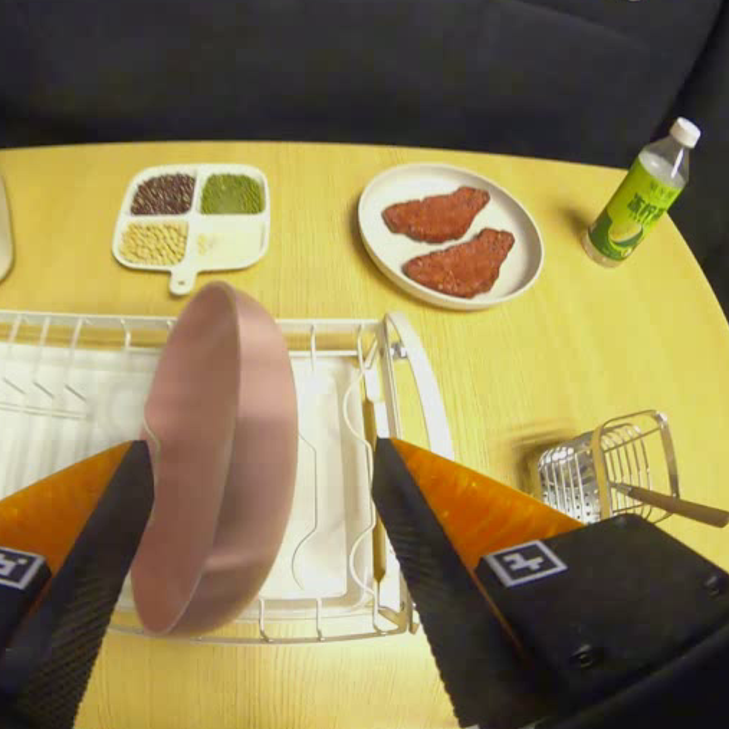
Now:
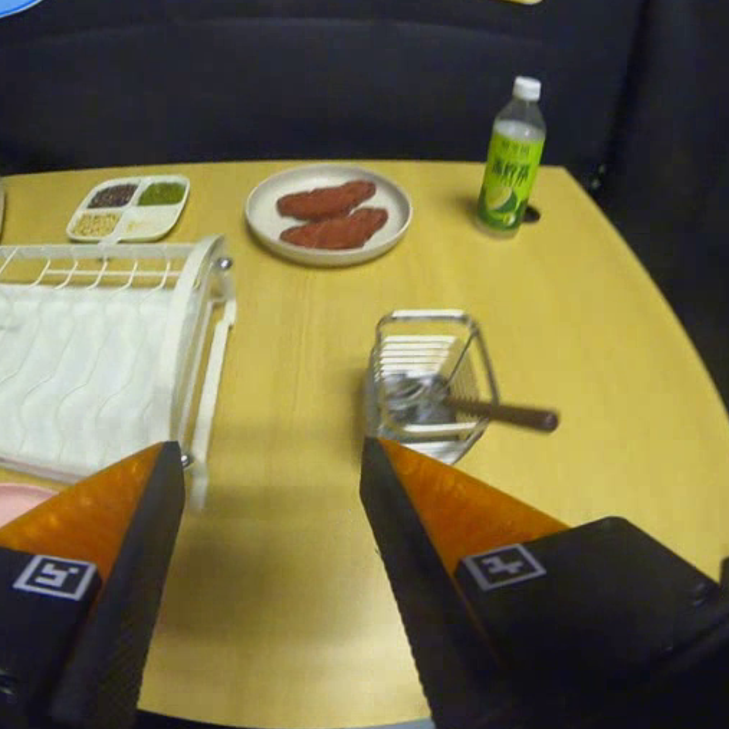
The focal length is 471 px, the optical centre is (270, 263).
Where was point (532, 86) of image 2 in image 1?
[689, 130]
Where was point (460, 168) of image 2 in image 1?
[553, 168]
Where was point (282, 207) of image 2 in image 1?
[395, 225]
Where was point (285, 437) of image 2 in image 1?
hidden
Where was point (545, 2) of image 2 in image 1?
[645, 0]
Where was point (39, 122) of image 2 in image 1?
[42, 83]
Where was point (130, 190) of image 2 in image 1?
[185, 185]
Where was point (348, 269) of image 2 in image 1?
[483, 313]
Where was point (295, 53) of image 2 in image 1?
[388, 18]
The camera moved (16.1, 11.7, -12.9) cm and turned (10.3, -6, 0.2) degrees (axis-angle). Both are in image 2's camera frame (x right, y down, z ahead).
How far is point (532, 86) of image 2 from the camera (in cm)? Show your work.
Match in image 1: (689, 130)
Lens distortion: too large to triangulate
Estimated depth ≈ 40.9 cm
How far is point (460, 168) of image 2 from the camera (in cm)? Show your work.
Match in image 1: (553, 168)
Lens distortion: too large to triangulate
Estimated depth ≈ 67.8 cm
